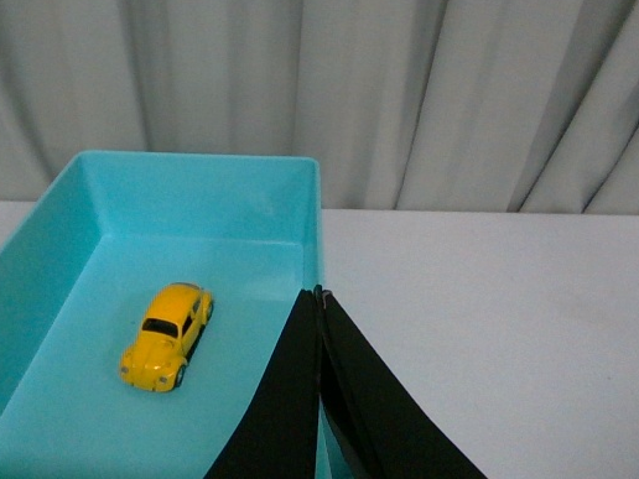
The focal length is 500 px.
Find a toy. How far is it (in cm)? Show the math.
Pixel: (177, 317)
Endpoints: (143, 387), (189, 283)
Apparent size = √((189 - 143)² + (387 - 283)²) = 114 px
True size ≈ 9.0 cm
Distance = focal length · true size / apparent size = 500 · 9.0 / 114 = 39.5 cm
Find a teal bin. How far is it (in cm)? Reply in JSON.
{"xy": [11, 391], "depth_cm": 37.2}
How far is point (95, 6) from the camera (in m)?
0.452
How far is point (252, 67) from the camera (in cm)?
49.2
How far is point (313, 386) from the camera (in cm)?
7.2
